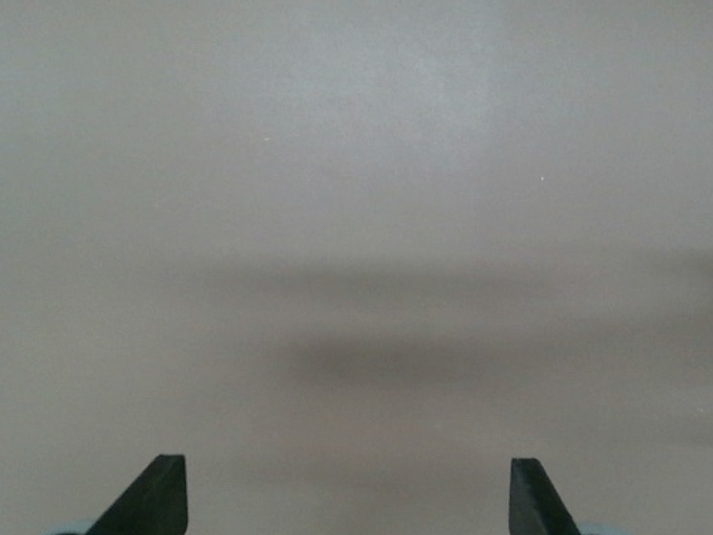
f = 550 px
the surface at (627, 61) depth from viewpoint (centimeters):
50.8
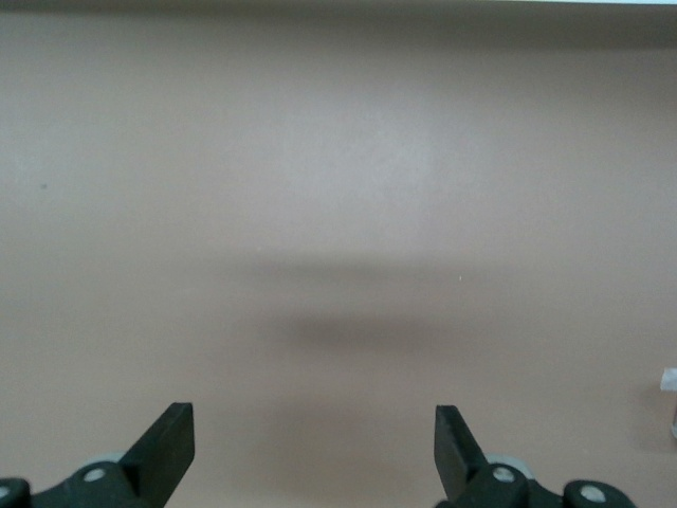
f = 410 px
the surface at (84, 44) depth from viewpoint (centimeters):
53.5
